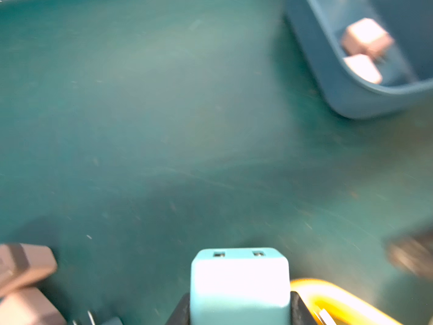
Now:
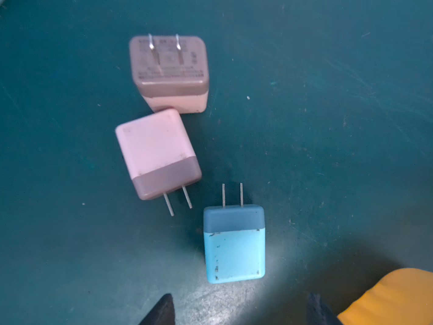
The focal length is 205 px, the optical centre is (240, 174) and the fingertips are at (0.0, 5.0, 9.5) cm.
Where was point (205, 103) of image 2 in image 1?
[50, 265]
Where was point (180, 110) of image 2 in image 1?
[22, 287]
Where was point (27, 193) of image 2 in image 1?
out of view
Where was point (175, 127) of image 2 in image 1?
[14, 308]
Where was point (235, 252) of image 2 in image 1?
out of view
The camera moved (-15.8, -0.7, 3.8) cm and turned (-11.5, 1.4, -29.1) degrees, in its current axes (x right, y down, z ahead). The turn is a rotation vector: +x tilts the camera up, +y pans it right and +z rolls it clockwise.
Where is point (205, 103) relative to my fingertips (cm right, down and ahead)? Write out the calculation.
Same point in image 1: (50, 265)
Lens distortion: small
With the camera's turn undone = (50, 265) rotated by (11.5, -1.4, 29.1) degrees = (34, 120)
Parallax in x = 34 − 205 = -171 px
Pixels from centre = 34 − 240 = -206 px
Depth = (focal length × move right − pixels from centre × move ahead) / parallax = (205 × (-15.8) − (-206) × 3.8) / (-171) = (-3239 − (-782.8)) / (-171) = -2456.2 / (-171) = 14.4 cm
Right of the camera ≈ -2.5 cm
Down from the camera ≈ -4.7 cm
From the fingertips = (right, down, depth) − fingertips = (-2.5, -4.7, 14.4) − (0.0, 5.0, 9.5) = (-2.5, -9.7, 4.9) cm
Between the fingers? no
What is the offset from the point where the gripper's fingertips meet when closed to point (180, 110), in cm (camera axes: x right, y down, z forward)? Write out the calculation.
Same point in image 1: (22, 287)
Lens distortion: small
With the camera's turn undone = (22, 287) rotated by (11.5, -1.4, 29.1) degrees = (1, 126)
Parallax in x = 1 − 180 = -179 px
Pixels from centre = 1 − 240 = -239 px
Depth = (focal length × move right − pixels from centre × move ahead) / parallax = (205 × (-15.8) − (-239) × 3.8) / (-179) = (-3239 − (-908.2)) / (-179) = -2330.8 / (-179) = 13.0 cm
Right of the camera ≈ -3.8 cm
Down from the camera ≈ -3.8 cm
From the fingertips = (right, down, depth) − fingertips = (-3.8, -3.8, 13.0) − (0.0, 5.0, 9.5) = (-3.8, -8.8, 3.5) cm
Between the fingers? no
